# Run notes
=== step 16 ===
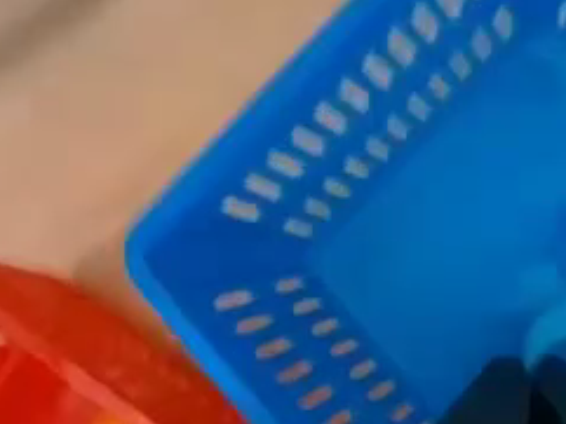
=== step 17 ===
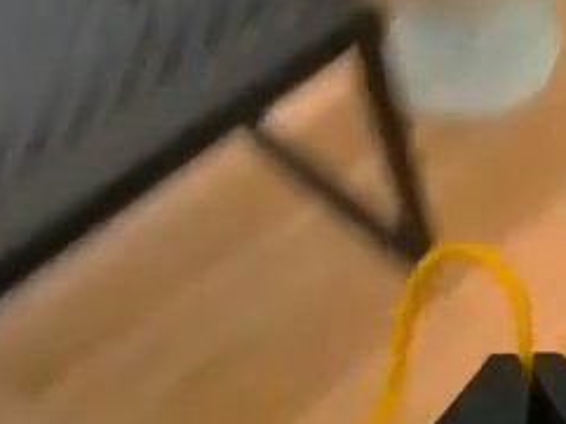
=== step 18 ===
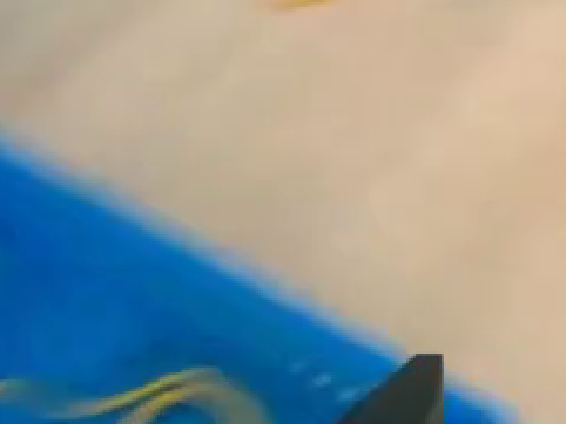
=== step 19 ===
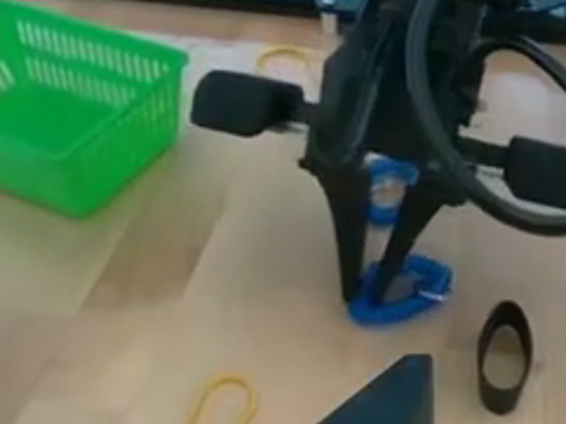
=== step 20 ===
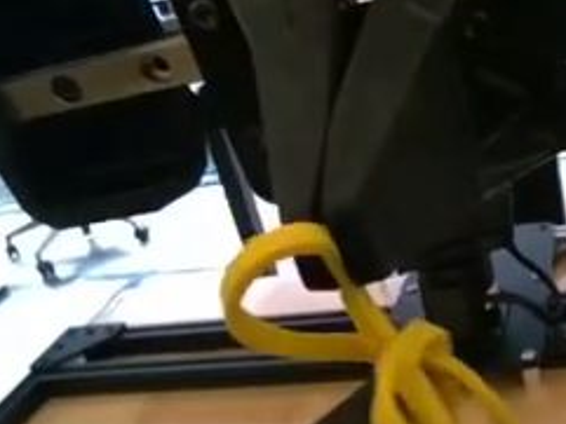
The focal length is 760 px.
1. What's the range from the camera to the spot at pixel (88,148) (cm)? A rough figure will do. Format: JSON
{"result_cm": 18}
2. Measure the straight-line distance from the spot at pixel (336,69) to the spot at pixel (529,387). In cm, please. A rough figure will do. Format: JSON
{"result_cm": 45}
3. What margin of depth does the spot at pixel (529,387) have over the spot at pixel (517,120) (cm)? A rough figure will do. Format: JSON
{"result_cm": 37}
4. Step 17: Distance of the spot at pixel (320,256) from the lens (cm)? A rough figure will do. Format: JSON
{"result_cm": 38}
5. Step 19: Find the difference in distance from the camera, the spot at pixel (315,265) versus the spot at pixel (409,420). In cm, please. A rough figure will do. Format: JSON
{"result_cm": 34}
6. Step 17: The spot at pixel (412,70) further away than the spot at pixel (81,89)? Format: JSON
{"result": true}
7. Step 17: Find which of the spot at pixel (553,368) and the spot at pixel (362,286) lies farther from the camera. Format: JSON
{"result": "spot at pixel (362,286)"}
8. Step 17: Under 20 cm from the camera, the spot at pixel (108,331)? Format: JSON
{"result": false}
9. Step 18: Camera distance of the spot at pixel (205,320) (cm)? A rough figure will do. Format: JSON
{"result_cm": 19}
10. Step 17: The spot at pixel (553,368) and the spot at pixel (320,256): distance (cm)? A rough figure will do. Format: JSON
{"result_cm": 29}
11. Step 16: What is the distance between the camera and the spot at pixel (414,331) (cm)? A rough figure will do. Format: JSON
{"result_cm": 19}
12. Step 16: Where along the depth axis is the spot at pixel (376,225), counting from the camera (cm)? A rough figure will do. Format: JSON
{"result_cm": 20}
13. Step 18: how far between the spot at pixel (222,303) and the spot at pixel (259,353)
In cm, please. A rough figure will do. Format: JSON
{"result_cm": 4}
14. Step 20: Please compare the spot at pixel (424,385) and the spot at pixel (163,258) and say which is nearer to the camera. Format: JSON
{"result": "spot at pixel (424,385)"}
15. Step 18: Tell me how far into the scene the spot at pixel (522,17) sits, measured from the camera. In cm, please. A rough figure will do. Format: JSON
{"result_cm": 25}
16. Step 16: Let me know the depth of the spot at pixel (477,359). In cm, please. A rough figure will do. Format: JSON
{"result_cm": 19}
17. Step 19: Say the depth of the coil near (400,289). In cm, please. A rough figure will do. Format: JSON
{"result_cm": 39}
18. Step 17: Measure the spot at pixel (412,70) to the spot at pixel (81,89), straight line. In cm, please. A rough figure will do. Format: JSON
{"result_cm": 22}
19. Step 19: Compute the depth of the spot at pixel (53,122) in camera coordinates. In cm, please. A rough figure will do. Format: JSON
{"result_cm": 53}
